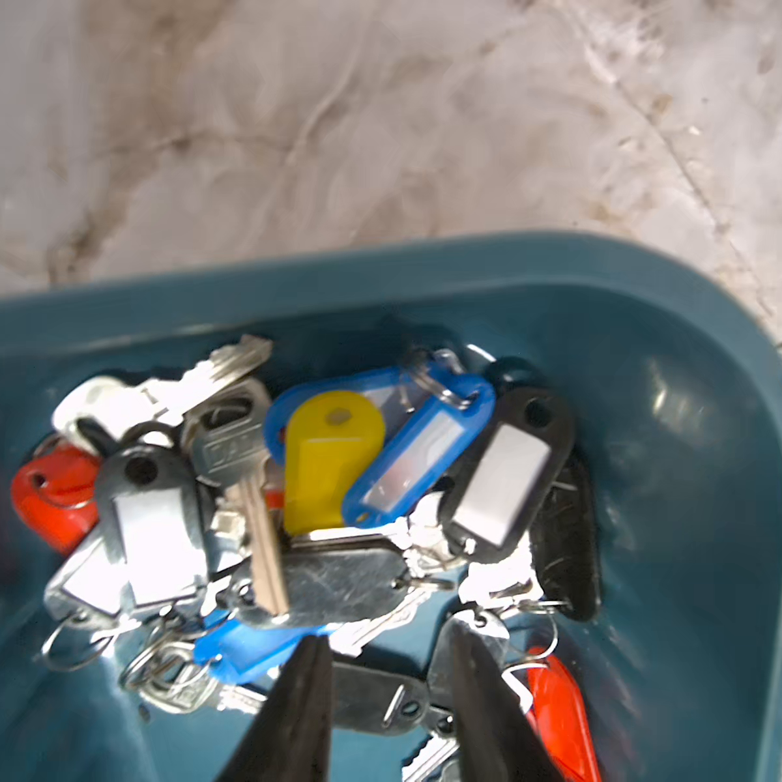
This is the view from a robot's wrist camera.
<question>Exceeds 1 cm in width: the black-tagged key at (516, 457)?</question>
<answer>yes</answer>
